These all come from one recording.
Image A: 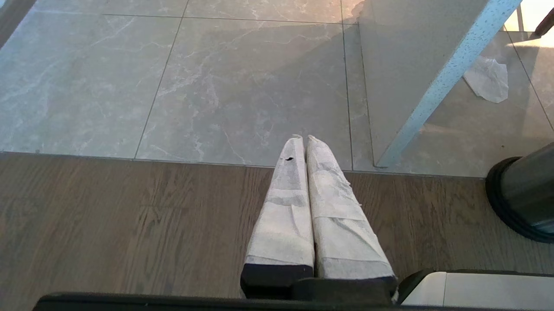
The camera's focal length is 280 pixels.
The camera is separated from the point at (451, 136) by 84 cm.
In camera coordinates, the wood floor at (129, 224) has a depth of 72 cm.
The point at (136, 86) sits 93 cm from the camera.
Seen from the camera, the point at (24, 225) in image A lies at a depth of 72 cm.
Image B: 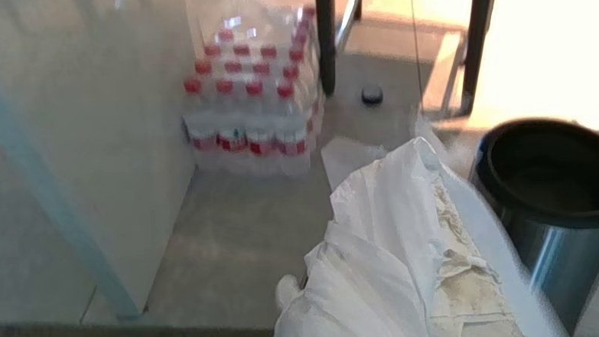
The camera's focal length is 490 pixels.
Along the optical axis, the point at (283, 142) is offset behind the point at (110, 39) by 24 cm.
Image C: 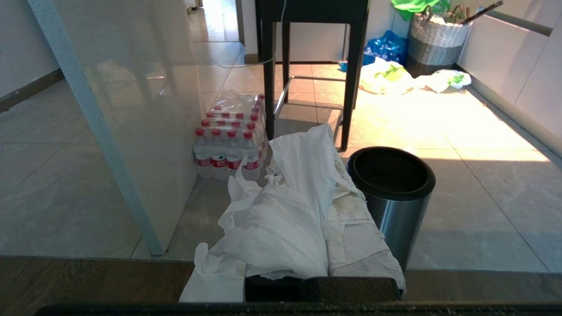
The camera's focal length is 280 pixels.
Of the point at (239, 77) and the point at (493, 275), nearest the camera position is the point at (493, 275).
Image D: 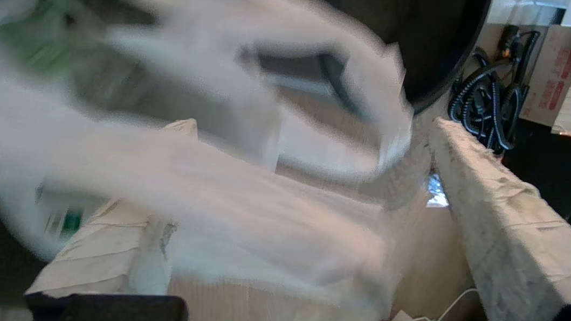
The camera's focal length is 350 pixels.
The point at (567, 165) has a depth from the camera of 105 cm.
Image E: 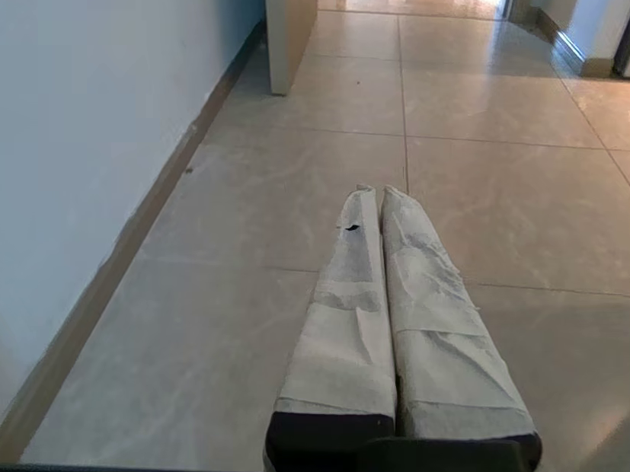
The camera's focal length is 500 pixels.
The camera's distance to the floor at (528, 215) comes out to 124 cm.
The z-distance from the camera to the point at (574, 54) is 200 cm.
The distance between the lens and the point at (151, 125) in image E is 118 cm.
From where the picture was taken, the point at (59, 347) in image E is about 87 cm away.
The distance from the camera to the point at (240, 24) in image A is 108 cm.
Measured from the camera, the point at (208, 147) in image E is 147 cm away.
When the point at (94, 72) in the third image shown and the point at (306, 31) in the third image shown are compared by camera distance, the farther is the point at (306, 31) in the third image shown.
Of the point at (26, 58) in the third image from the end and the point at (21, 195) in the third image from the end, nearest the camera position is the point at (21, 195) in the third image from the end.
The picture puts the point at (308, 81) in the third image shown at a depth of 200 cm.
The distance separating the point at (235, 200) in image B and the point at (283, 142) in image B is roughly 16 cm.
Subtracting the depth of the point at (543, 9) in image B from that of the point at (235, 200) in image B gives -53 cm.
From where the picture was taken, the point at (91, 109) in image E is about 92 cm away.
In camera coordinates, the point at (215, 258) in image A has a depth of 68 cm.
